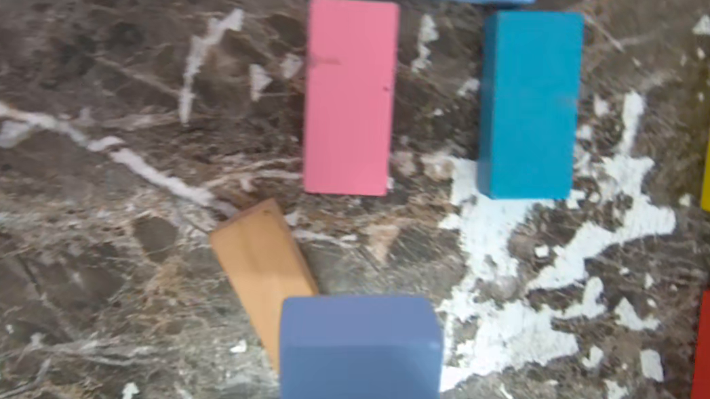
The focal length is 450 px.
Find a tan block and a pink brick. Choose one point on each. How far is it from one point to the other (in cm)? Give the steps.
Tan block: pixel (254, 244), depth ≈ 15.8 cm
Pink brick: pixel (349, 28), depth ≈ 14.8 cm
Offset across the image ≈ 7.5 cm
Depth offset = 15.8 - 14.8 = 1.0 cm
Total distance = √(offset across the image² + depth offset²) = √(7.5² + 1.0²) = 7.6 cm
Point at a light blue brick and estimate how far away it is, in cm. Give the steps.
Position in the image: (529, 41)
Edges: (481, 103), (576, 108)
Apparent size = √((576 - 481)² + (108 - 103)²) = 95 px
True size ≈ 3.2 cm
Distance from the camera = focal length · true size / apparent size = 450 · 3.2 / 95 = 15.2 cm
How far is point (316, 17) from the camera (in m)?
0.147
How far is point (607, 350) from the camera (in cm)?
18.7
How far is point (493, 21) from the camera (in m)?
0.155
